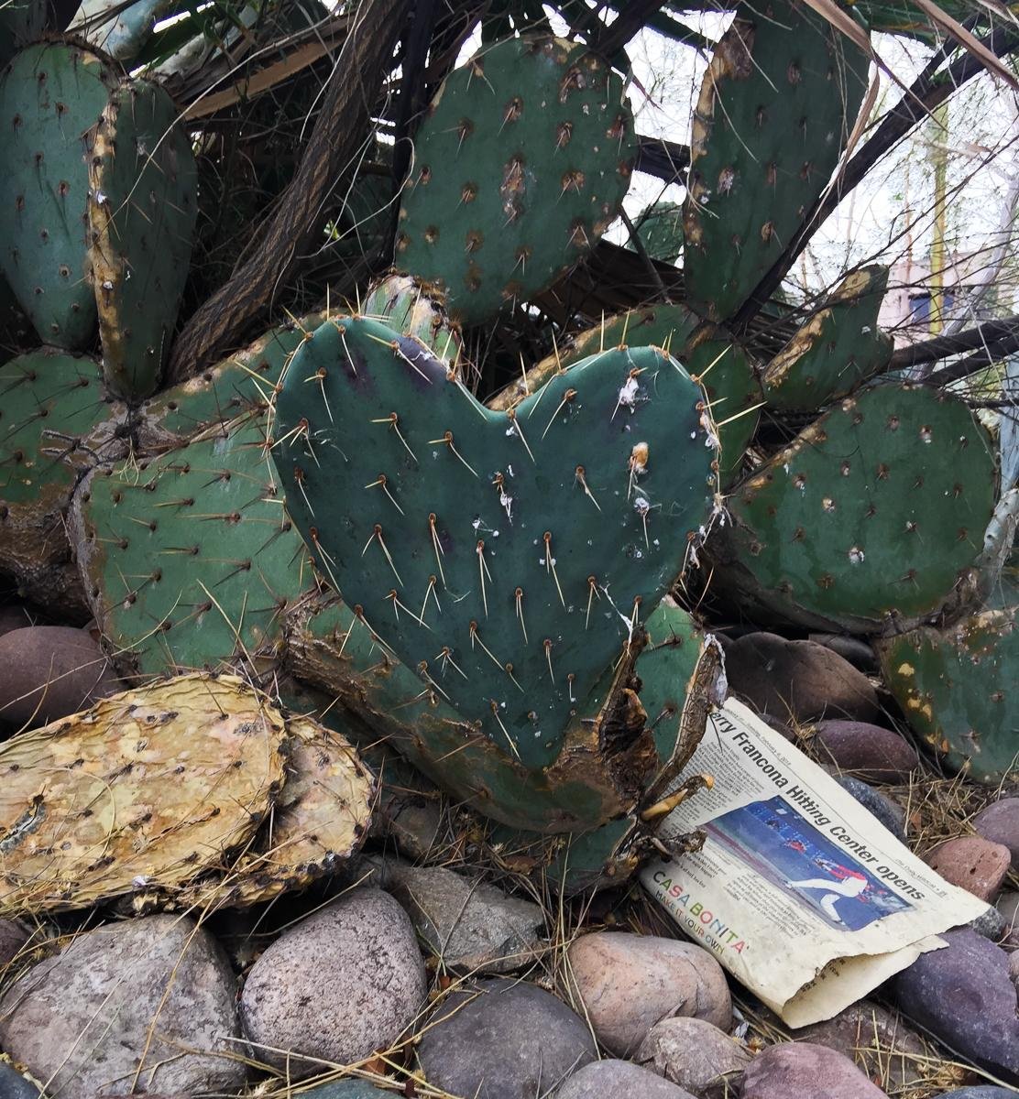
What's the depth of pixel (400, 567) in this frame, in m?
1.052
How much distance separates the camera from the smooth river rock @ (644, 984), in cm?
108.9
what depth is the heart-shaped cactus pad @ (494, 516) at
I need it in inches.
40.0
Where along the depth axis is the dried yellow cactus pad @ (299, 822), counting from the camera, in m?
1.101
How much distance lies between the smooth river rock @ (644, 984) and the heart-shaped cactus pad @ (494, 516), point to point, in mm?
330
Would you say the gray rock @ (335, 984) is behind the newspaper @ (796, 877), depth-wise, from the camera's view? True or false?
False
